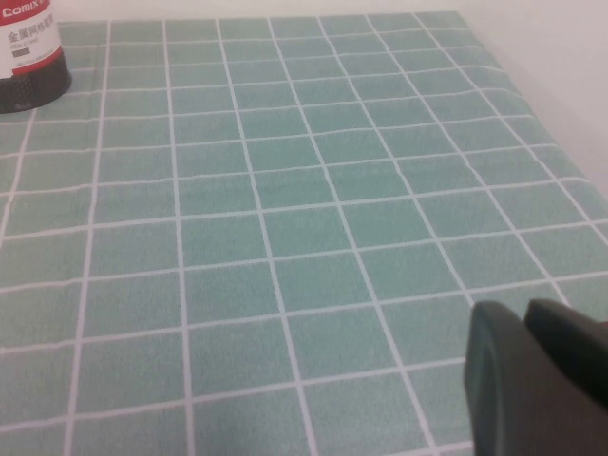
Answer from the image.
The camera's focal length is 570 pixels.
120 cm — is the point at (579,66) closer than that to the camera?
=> Yes.
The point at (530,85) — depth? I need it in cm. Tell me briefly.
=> Along the camera's viewing axis, the point at (530,85) is 62.9 cm out.
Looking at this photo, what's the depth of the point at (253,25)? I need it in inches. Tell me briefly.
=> Seen from the camera, the point at (253,25) lies at a depth of 24.8 in.
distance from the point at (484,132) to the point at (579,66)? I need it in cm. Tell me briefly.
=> Going straight from the point at (484,132) to the point at (579,66) covers 16.5 cm.
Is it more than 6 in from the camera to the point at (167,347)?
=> Yes.
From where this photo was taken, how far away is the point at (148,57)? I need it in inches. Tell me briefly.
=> In this image, the depth of the point at (148,57) is roughly 22.5 in.
